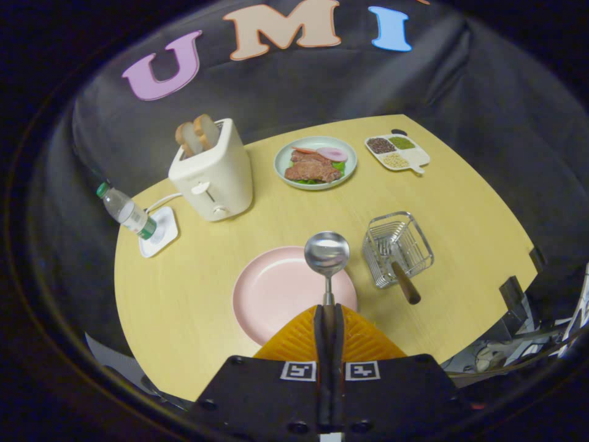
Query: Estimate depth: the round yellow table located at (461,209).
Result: about 36.0 cm
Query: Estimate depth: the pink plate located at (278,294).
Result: about 31.6 cm
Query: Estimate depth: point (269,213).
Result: about 42.8 cm
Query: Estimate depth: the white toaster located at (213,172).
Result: about 31.9 cm
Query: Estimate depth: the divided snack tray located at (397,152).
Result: about 48.0 cm
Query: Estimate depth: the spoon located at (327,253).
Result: about 16.9 cm
